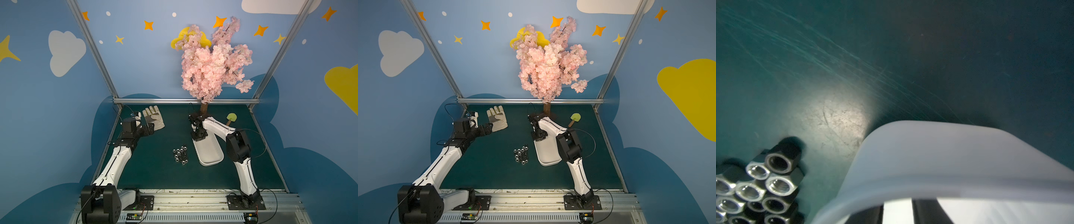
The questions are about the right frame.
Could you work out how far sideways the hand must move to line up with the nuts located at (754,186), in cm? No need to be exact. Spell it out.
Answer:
left twelve centimetres
